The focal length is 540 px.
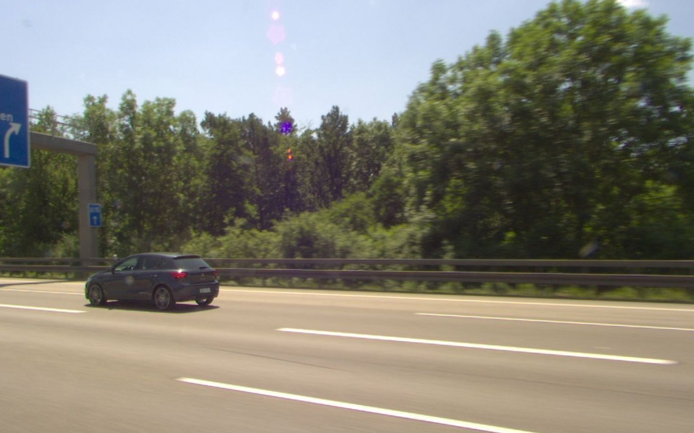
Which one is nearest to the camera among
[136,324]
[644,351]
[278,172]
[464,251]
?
[644,351]

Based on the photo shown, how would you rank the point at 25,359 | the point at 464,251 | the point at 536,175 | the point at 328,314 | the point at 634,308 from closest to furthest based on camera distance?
the point at 25,359 → the point at 328,314 → the point at 634,308 → the point at 536,175 → the point at 464,251

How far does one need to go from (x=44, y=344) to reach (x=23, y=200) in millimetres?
37863

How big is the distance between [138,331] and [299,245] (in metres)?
18.3

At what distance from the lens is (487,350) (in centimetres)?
817

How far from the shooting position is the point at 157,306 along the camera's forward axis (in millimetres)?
13952

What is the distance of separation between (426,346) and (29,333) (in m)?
7.01

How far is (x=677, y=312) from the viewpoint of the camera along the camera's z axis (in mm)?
13668

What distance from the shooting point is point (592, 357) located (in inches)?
308

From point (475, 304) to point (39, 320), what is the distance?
10.8m

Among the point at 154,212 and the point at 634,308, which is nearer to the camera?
the point at 634,308

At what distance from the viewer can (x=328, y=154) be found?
55.5 m

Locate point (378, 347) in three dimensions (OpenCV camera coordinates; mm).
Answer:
(482, 1960, 8367)

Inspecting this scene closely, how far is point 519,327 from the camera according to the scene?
34.6 ft

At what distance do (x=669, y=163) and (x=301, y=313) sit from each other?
18.1 meters

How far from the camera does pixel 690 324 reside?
11493 millimetres

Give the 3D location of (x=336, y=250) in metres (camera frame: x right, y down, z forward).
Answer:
(-0.60, 1.70, 27.76)

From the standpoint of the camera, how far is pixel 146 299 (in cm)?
1338

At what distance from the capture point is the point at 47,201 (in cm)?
4192

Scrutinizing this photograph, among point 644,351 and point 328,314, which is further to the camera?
point 328,314

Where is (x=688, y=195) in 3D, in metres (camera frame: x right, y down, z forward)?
(13.53, -0.74, 22.93)

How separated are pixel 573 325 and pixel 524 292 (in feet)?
23.1

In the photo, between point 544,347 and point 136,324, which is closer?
point 544,347
